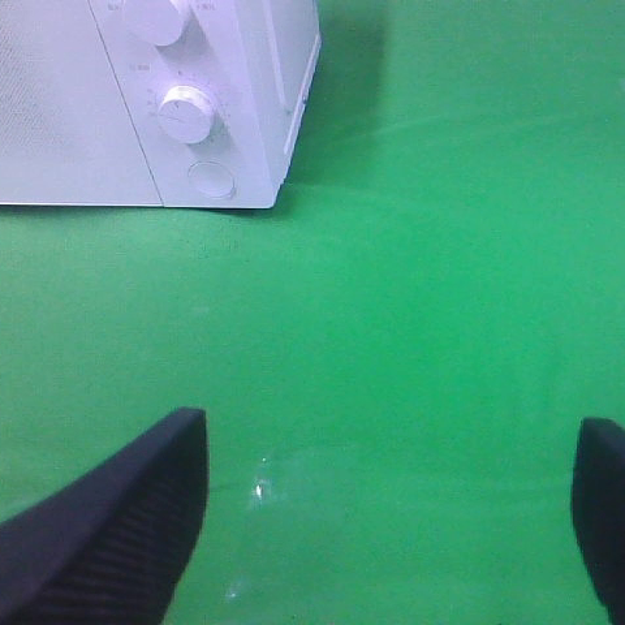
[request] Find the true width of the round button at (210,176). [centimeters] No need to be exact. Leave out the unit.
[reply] 3
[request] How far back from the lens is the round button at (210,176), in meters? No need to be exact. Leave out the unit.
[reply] 0.50
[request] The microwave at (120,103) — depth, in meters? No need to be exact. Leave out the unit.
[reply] 0.46
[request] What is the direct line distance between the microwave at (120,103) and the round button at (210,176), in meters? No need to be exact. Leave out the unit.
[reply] 0.08
